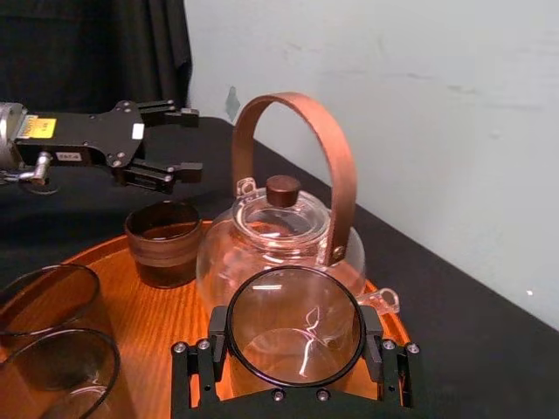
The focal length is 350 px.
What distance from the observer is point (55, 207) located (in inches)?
17.88

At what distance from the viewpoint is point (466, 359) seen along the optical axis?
0.921 feet

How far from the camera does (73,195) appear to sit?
0.483 meters

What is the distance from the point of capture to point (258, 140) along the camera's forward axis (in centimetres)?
70.6

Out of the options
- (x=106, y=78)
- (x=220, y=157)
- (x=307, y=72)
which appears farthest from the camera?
(x=106, y=78)

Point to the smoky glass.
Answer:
(297, 328)

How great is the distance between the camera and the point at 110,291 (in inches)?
12.80

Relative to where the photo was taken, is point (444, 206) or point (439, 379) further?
point (444, 206)

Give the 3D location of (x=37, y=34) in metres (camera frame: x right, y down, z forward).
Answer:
(-0.576, -0.426, 0.804)

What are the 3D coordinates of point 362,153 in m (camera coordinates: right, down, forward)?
(0.112, -0.085, 0.475)

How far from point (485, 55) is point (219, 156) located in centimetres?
43.1

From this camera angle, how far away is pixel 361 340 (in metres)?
0.160

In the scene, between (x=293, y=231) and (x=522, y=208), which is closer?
(x=293, y=231)

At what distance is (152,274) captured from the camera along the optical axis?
1.052 ft

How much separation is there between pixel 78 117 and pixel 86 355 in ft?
0.689

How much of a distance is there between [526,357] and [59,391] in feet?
1.184

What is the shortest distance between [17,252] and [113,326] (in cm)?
17.5

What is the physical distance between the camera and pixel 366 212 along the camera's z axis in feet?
1.573
